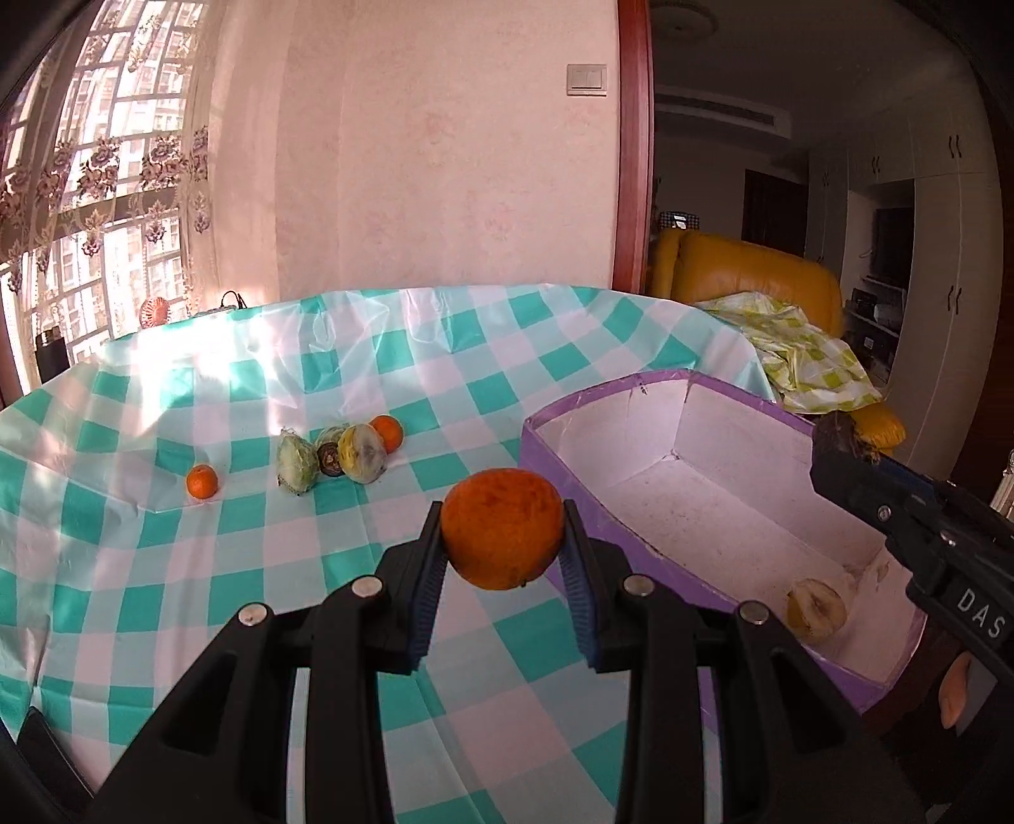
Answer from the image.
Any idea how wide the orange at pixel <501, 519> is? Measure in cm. 3
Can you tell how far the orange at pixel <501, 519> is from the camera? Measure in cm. 10
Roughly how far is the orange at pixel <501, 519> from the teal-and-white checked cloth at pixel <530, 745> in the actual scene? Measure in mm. 187
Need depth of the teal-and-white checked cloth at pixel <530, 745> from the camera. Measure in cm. 17
